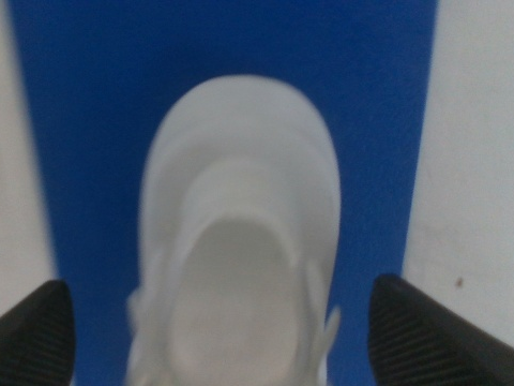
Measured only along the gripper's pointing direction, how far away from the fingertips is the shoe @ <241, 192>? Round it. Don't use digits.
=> three centimetres
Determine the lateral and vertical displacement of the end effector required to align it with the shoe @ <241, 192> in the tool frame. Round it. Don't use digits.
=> one centimetre right, two centimetres up
